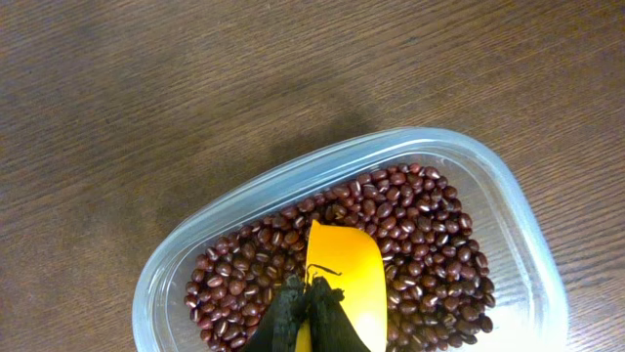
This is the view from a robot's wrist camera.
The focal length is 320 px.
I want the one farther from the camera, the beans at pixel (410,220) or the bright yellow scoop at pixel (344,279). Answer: beans
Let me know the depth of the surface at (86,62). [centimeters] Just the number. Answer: 19.7
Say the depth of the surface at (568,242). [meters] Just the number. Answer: 0.195
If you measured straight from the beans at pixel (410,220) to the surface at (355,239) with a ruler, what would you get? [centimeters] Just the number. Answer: 3.7
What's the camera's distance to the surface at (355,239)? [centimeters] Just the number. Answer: 12.8
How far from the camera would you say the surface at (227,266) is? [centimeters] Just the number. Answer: 14.8
